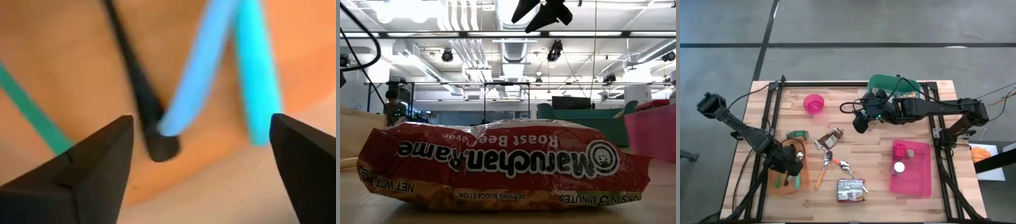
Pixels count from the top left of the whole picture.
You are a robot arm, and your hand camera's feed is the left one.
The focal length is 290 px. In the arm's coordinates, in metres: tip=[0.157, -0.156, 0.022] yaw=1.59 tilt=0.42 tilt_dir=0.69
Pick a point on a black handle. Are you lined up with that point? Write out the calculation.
Black handle: at (126, 46)
Where the gripper would land: (189, 95)
Gap right in the image ≈ -0.023 m
Gap up in the image ≈ 0.019 m
Image right, in the arm's axes = (cos(yaw), sin(yaw)) = (cos(1.59), sin(1.59)) = (-0.019, 1.000)
Image up, in the arm's axes = (-sin(yaw), cos(yaw)) = (-1.000, -0.019)
Move = gap right × image right + gap up × image up = -0.023 × (-0.019, 1.000) + 0.019 × (-1.000, -0.019) = (-0.019, -0.023) m
Goal = tip + move = (0.157, -0.156) + (-0.019, -0.023) = (0.138, -0.179) m
Distance to move = √((-0.019)² + (-0.023)²) = 0.030 m
Lined up (within 0.02 m)? 0.030 ≥ 0.02, so no
